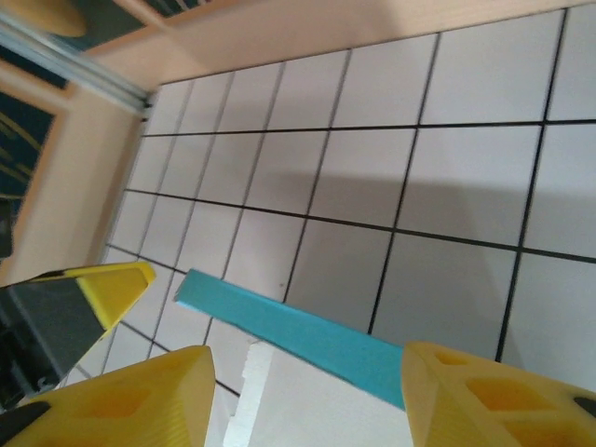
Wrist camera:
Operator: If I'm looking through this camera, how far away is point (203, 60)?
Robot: That's 53.6 cm.
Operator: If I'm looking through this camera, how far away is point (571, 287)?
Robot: That's 24.5 cm.
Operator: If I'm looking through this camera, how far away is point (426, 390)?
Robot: That's 7.6 cm.
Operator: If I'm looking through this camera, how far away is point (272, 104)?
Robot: That's 46.8 cm.
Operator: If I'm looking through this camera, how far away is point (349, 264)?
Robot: That's 34.9 cm.
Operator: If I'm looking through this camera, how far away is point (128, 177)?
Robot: That's 64.8 cm.
